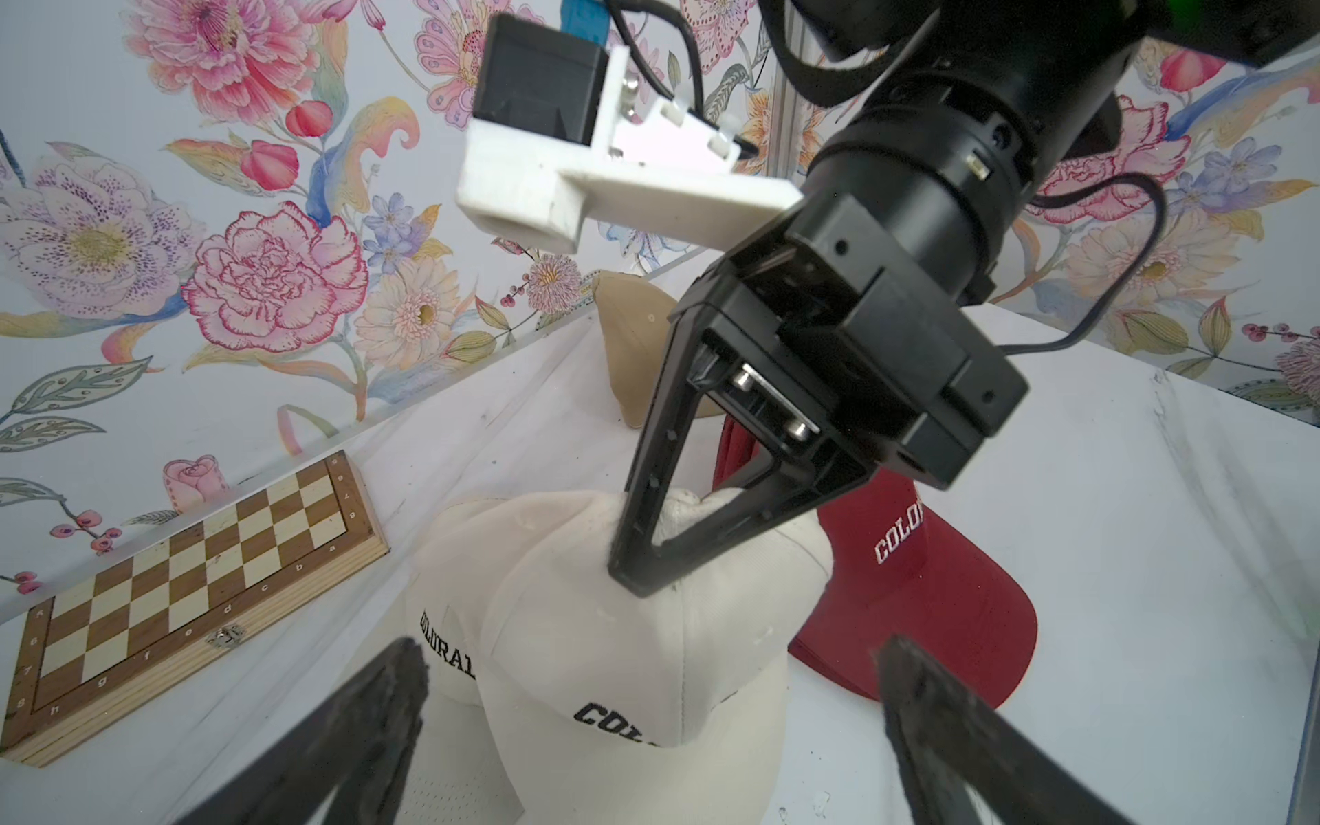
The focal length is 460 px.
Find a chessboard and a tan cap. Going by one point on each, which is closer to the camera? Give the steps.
Chessboard: at (117, 637), depth ≈ 34.5 cm
Tan cap: at (634, 304), depth ≈ 47.9 cm
Compare the depths: 34.5 < 47.9
Answer: chessboard
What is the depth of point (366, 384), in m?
0.548
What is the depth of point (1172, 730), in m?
0.298
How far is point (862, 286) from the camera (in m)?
0.092
